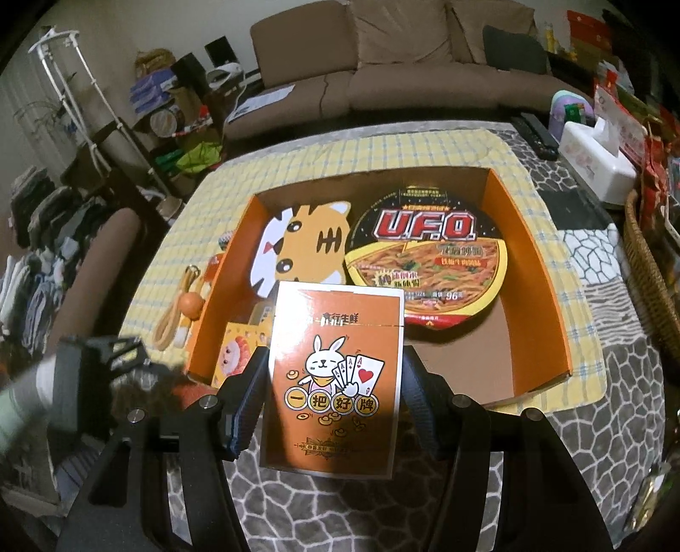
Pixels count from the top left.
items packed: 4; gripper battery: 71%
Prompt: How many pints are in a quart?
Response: There are two pints in a quart.

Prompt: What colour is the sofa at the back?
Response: The sofa is brown.

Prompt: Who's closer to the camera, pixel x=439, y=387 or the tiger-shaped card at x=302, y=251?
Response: pixel x=439, y=387

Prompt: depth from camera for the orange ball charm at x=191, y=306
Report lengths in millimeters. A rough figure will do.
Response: 327

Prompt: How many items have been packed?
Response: 4 items

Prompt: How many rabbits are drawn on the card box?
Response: There is one rabbit drawn on it.

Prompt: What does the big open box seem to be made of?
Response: Cardboard

